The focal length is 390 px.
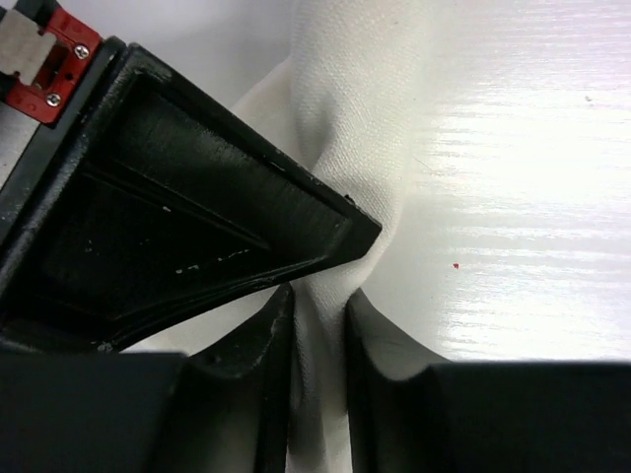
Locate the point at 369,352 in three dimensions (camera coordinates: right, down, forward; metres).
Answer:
(0.010, 0.024, 0.080)

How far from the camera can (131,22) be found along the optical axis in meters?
0.164

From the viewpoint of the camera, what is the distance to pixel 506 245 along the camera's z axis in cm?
14.0

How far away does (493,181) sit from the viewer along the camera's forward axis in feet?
0.454

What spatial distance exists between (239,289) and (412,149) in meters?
0.084

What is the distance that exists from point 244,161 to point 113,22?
0.428ft

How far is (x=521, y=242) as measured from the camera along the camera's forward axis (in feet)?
0.454

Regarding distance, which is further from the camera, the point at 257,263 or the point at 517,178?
the point at 517,178

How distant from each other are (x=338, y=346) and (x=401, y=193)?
0.194 ft

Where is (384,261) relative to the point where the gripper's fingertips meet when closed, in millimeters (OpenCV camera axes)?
(26, -9, 1)

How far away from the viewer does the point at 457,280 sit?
14.5cm

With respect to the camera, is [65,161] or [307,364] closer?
[65,161]

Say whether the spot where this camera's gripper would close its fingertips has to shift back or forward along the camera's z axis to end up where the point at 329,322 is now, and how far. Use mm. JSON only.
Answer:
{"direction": "back", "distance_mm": 24}

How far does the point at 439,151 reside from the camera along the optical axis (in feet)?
0.464

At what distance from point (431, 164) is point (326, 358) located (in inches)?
3.11

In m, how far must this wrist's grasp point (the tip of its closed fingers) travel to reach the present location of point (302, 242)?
0.047

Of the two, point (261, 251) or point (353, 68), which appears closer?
point (261, 251)

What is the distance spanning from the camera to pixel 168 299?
9.3cm

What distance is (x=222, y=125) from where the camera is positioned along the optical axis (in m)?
0.081

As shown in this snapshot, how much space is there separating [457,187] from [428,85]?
3.9 centimetres

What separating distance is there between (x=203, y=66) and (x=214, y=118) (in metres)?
0.096

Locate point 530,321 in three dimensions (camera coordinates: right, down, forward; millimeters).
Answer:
(77, 31, 140)

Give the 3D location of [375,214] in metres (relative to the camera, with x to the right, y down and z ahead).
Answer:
(0.019, -0.008, 0.135)

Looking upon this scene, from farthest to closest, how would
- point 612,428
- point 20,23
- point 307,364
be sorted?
1. point 307,364
2. point 20,23
3. point 612,428

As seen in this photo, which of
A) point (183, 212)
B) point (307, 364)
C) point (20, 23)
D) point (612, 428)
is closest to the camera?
point (612, 428)

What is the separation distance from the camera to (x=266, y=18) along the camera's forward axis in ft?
0.495

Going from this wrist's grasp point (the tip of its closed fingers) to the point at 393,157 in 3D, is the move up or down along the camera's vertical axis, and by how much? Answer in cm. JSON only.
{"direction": "up", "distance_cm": 4.7}
